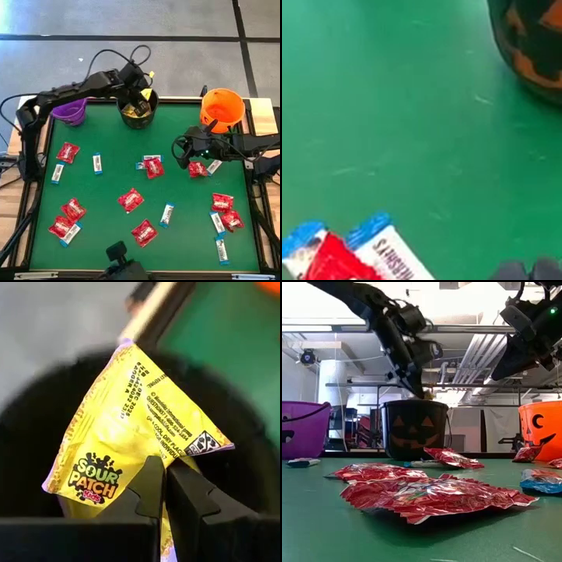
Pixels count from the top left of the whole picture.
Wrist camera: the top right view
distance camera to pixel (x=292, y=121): 36.7 centimeters
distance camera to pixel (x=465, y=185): 31.1 centimeters
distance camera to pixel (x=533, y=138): 32.6 centimeters
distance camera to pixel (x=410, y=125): 34.8 centimeters
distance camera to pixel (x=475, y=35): 39.7 centimeters
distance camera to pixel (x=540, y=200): 29.5 centimeters
